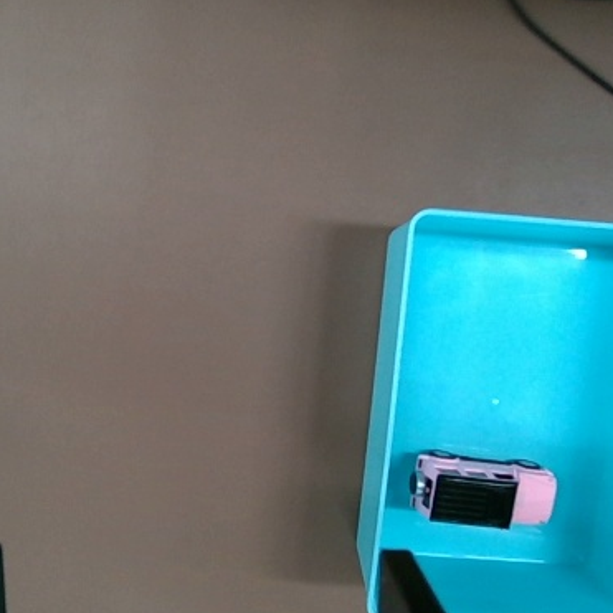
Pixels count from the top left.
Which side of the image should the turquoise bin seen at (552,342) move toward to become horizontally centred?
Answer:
left
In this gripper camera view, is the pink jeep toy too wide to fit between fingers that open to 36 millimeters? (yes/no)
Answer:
yes
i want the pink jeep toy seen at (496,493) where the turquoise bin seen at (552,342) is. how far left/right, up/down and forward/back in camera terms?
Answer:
right 65 millimeters, then up 124 millimeters, then forward 38 millimeters
